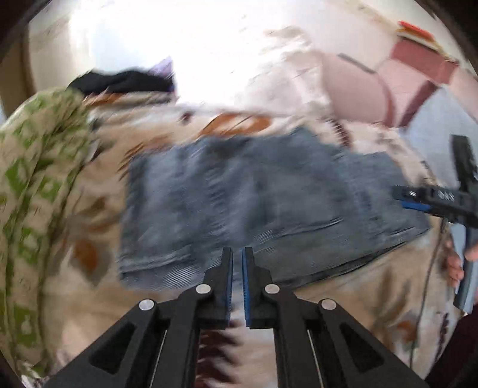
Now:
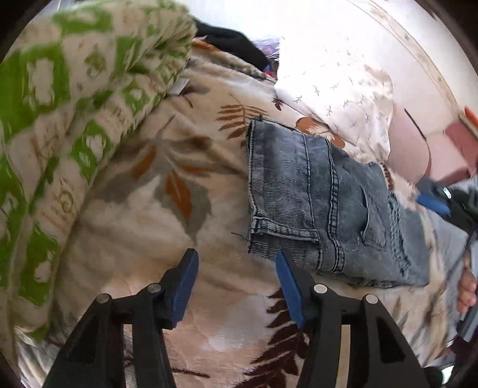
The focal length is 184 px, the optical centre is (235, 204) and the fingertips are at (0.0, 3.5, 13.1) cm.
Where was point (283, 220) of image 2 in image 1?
[147, 251]
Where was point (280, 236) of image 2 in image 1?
[139, 269]
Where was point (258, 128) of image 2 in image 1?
[133, 166]
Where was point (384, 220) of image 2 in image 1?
[333, 184]
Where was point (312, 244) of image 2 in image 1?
[180, 263]
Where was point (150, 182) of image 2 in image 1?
[68, 252]
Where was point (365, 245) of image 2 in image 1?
[277, 238]
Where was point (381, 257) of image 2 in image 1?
[323, 237]
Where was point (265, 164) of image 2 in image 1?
[137, 200]
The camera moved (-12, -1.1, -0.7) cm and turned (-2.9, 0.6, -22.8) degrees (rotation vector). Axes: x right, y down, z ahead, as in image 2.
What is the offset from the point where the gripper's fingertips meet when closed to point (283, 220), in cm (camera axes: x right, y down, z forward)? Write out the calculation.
Same point in image 1: (147, 251)
Lens distortion: too large to triangulate
Depth ~ 14.3 cm
Right of the camera = (x - centre x) * depth / focal length = (283 - 235) * 14.3 / 184 = 3.7 cm
Down from the camera = (y - centre y) * depth / focal length = (220 - 204) * 14.3 / 184 = 1.2 cm
From the fingertips = (right, down, depth) - fingertips = (3.7, 1.2, 14.3) - (0.0, 3.5, 13.1) = (3.7, -2.3, 1.2) cm
Between the fingers? no
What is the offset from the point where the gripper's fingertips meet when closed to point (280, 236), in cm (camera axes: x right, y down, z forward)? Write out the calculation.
Same point in image 1: (139, 269)
Lens distortion: too large to triangulate
Depth ~ 13.1 cm
Right of the camera ~ 3.3 cm
Down from the camera ~ 2.4 cm
From the fingertips = (right, down, depth) - fingertips = (3.3, 2.4, 13.1) - (0.0, 3.5, 13.1) = (3.3, -1.1, 0.0) cm
Between the fingers? maybe
